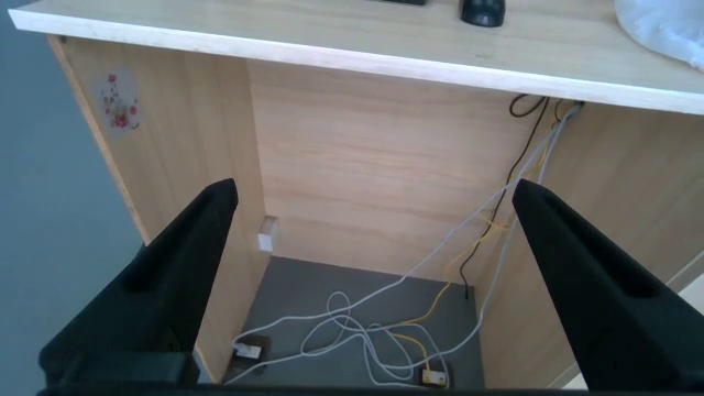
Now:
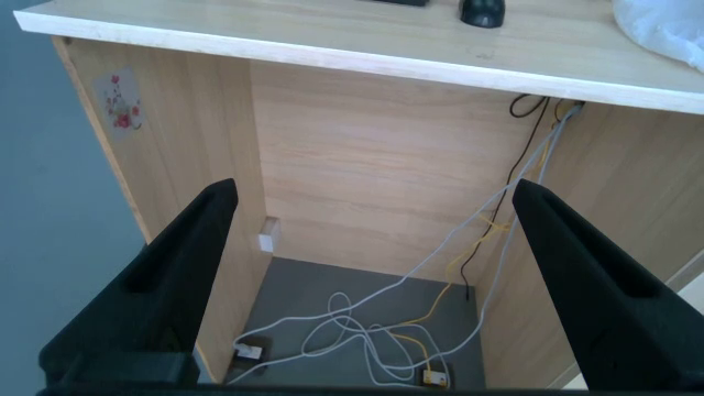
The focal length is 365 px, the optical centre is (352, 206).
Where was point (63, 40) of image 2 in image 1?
[58, 38]
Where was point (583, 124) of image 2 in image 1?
[583, 124]
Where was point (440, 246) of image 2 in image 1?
[439, 246]
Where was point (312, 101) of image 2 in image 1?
[312, 100]
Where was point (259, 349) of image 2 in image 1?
[258, 348]
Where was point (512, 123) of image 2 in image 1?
[511, 123]
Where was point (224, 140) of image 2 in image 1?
[223, 139]
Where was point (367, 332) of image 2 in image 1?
[367, 332]
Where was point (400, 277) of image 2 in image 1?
[400, 277]
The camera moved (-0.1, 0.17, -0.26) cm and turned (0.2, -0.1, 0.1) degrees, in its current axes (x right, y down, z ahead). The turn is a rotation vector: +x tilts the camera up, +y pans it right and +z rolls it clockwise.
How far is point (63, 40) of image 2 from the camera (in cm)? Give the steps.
Match in image 1: (58, 38)
Lens distortion: small
Without the rotation = (58, 38) rotated by (-0.2, 0.1, -0.1) degrees = (59, 40)
Disparity in x = 59 - 63 = -4 px, too small to triangulate
Depth by eye ~ 30.0 cm
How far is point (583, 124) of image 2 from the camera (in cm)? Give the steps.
Match in image 1: (583, 124)
Lens distortion: small
Without the rotation = (583, 124) rotated by (-0.2, 0.1, -0.1) degrees = (584, 125)
Disparity in x = 584 - 583 = 1 px, too small to triangulate
Depth by eye ~ 80.8 cm
